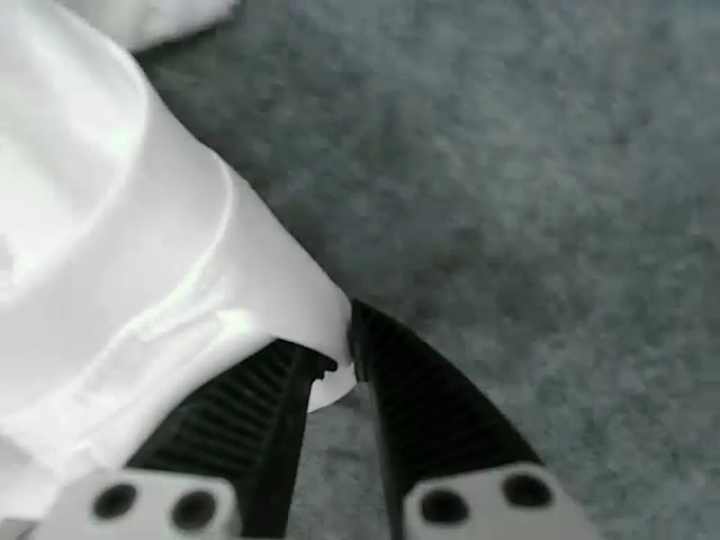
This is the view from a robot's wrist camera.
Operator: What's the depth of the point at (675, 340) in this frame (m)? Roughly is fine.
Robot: 0.15 metres
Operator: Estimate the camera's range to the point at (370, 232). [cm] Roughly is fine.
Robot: 15 centimetres
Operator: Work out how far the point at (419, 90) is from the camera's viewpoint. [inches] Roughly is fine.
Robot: 5 inches
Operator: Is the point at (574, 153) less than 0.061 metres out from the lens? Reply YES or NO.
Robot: NO
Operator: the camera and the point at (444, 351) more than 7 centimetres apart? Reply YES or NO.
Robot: YES
